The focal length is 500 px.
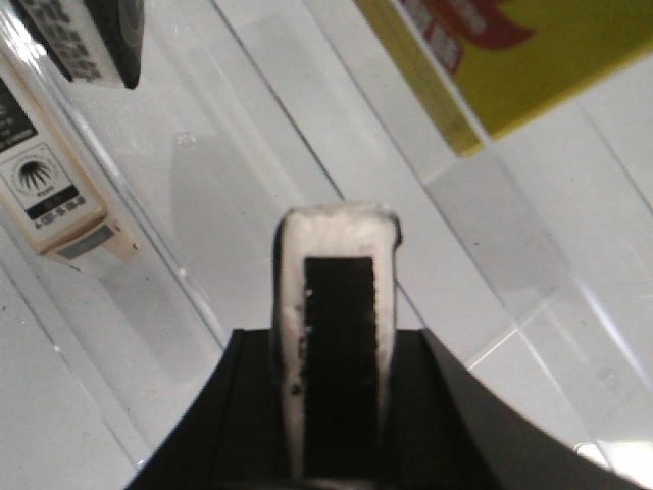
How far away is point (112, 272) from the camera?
23.3 cm

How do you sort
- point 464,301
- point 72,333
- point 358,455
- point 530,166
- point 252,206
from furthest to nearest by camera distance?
point 530,166 > point 464,301 > point 252,206 > point 72,333 > point 358,455

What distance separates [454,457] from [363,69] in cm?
24.1

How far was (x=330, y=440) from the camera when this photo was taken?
3.25 inches

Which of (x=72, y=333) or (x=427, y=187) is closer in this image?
(x=72, y=333)

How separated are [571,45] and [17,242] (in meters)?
0.228

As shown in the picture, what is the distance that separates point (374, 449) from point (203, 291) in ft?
0.571

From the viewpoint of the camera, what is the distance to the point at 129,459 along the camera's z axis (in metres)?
0.224

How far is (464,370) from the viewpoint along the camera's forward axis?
0.098m

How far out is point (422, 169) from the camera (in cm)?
28.3

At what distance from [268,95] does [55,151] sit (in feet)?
0.441

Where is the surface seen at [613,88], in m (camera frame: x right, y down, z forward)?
(0.188, -0.094, 0.328)

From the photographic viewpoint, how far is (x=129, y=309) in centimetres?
23.3

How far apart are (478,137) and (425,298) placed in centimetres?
16.0

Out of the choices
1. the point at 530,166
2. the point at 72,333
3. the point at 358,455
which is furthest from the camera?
the point at 530,166

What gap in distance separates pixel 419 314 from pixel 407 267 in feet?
0.085

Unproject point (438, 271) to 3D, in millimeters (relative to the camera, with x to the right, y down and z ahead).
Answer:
(63, 21, 276)

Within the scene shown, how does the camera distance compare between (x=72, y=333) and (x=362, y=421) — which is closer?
(x=362, y=421)

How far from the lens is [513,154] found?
11.86 inches

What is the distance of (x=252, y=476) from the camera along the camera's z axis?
0.240ft

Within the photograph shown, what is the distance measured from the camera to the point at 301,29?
279 mm

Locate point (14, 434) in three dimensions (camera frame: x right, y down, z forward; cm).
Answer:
(-13.1, 8.5, 21.5)

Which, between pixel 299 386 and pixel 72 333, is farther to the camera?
pixel 72 333
